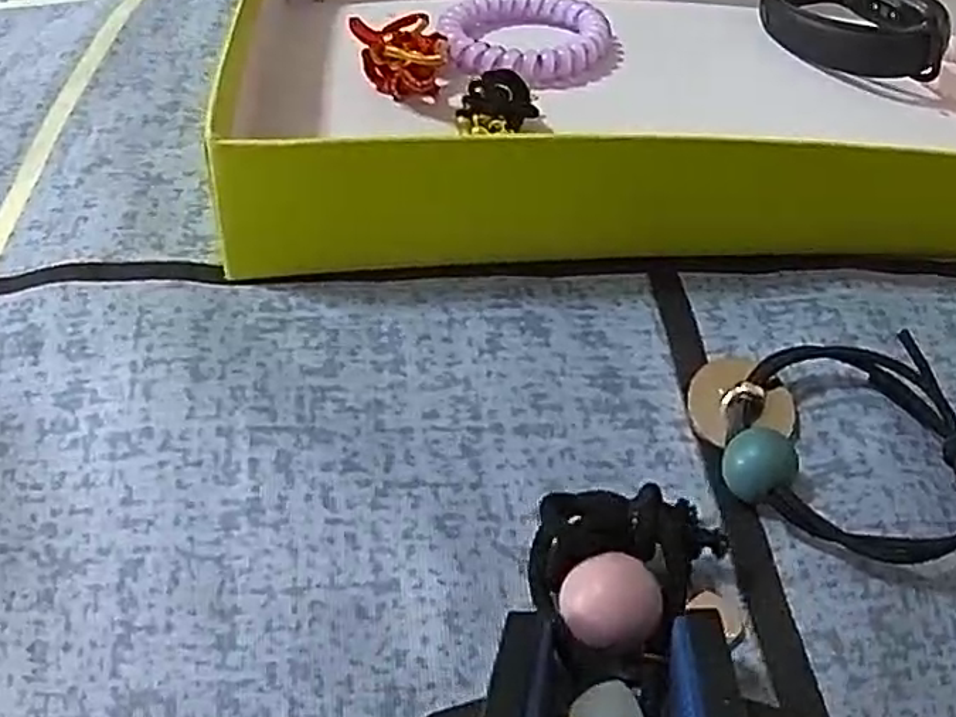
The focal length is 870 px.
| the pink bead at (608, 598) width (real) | 1.5 cm |
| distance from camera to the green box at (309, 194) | 15.4 cm |
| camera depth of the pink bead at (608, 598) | 11.8 cm |
